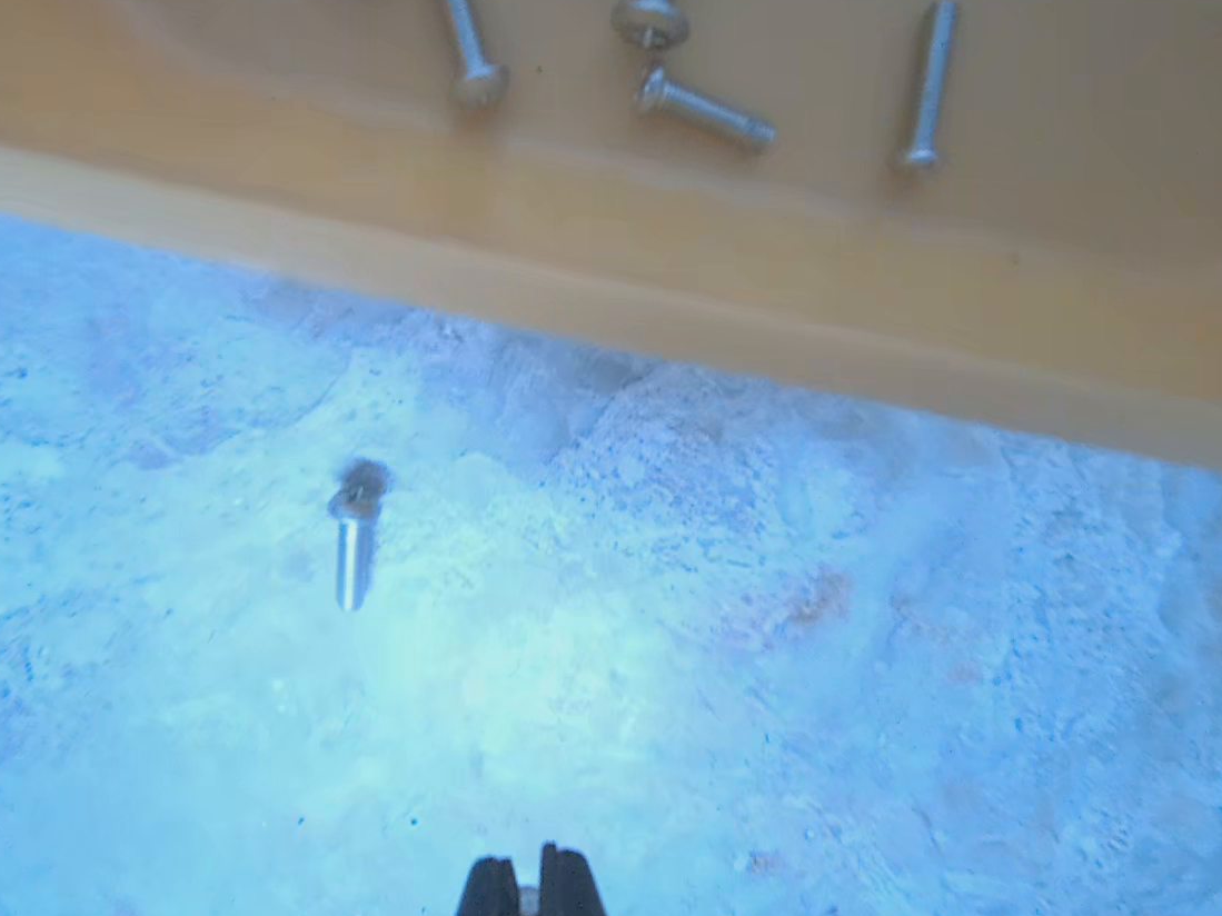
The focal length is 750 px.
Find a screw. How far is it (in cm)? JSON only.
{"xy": [663, 95], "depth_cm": 11.9}
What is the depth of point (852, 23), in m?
0.12
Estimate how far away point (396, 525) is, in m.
0.15
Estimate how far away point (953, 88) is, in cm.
11.9
